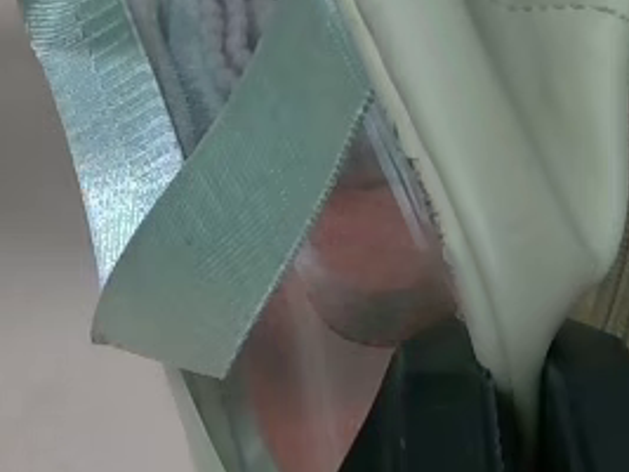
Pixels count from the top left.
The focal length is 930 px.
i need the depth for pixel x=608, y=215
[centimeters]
About 8.8 cm from the camera.

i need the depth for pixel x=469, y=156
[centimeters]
About 8.4 cm from the camera.

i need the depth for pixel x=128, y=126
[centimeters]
About 18.3 cm from the camera.

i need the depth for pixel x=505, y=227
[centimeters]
About 8.2 cm from the camera.

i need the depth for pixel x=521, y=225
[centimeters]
About 8.3 cm from the camera.

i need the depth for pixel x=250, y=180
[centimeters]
About 11.9 cm from the camera.

